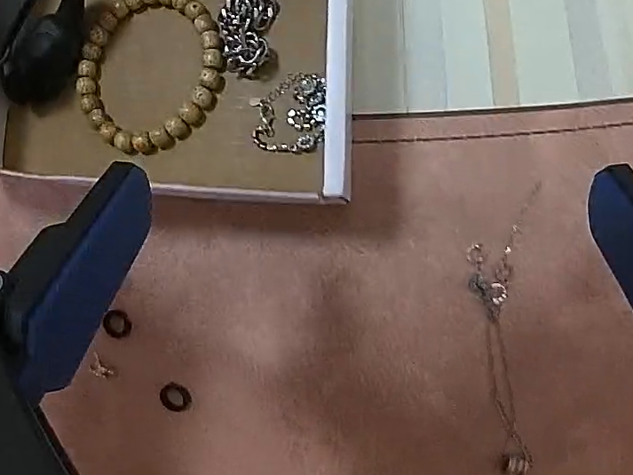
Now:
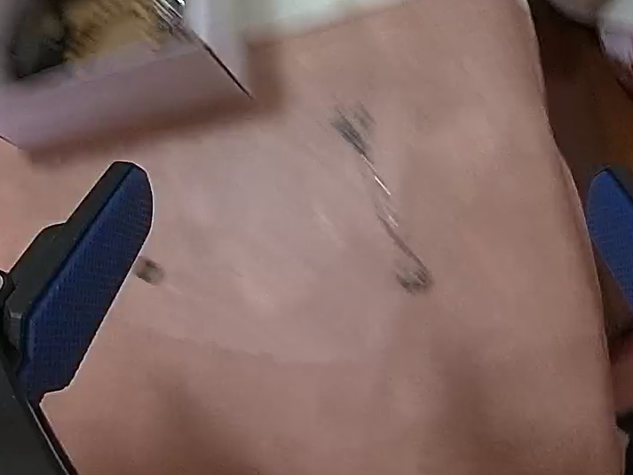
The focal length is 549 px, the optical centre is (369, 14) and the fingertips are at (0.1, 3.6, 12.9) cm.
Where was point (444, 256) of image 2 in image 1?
[551, 444]
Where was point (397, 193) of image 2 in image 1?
[518, 366]
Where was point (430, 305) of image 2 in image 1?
out of view
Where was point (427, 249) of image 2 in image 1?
[534, 433]
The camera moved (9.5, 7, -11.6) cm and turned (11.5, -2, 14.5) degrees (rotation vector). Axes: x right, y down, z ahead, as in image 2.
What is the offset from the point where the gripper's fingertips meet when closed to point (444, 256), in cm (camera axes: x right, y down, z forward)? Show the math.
Match in image 1: (551, 444)
Lens distortion: too large to triangulate
Depth by eye: about 25.1 cm
Right of the camera: about 3.7 cm
Down from the camera: about 11.9 cm
Offset = (right, down, depth) - fingertips = (3.7, 11.9, 25.1) - (0.1, 3.6, 12.9) = (3.6, 8.3, 12.2) cm
Is that point where the fingertips would close? no
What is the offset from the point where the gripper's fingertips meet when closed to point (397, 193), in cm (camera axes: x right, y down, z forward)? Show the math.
Match in image 1: (518, 366)
Lens distortion: too large to triangulate
Depth by eye: about 27.2 cm
Right of the camera: about 1.4 cm
Down from the camera: about 9.2 cm
Offset = (right, down, depth) - fingertips = (1.4, 9.2, 27.2) - (0.1, 3.6, 12.9) = (1.3, 5.6, 14.3) cm
Is that point where the fingertips would close? no
